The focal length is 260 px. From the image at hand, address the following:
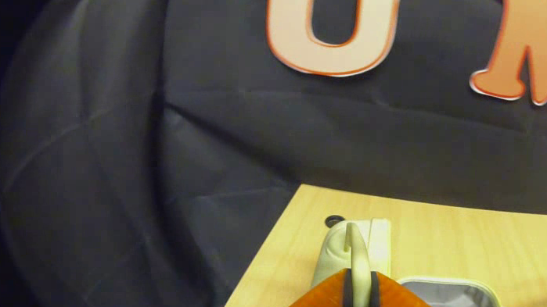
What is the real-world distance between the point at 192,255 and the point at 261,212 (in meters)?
0.35

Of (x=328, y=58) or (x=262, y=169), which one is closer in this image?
(x=328, y=58)

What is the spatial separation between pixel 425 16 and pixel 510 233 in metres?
0.68

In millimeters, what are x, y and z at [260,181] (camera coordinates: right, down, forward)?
(-43, 103, 823)

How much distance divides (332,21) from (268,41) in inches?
5.99

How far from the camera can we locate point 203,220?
33.16 inches

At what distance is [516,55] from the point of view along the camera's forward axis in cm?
26.5

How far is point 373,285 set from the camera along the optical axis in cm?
11.1

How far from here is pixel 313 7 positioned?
1.410 ft

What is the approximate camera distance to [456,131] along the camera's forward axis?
43.3cm

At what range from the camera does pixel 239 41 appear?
21.52 inches

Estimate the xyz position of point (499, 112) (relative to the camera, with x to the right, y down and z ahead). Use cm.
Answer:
(44.9, -11.0, 35.1)

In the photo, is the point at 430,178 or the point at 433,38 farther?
the point at 430,178

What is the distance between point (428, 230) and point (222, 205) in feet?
2.14

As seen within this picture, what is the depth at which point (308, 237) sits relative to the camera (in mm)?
584

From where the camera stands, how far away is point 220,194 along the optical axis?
827 millimetres

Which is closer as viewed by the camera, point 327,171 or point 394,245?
point 394,245

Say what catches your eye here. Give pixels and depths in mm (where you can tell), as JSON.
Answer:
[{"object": "lid", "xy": [376, 243]}, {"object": "wooden table", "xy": [505, 247], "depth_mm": 391}]
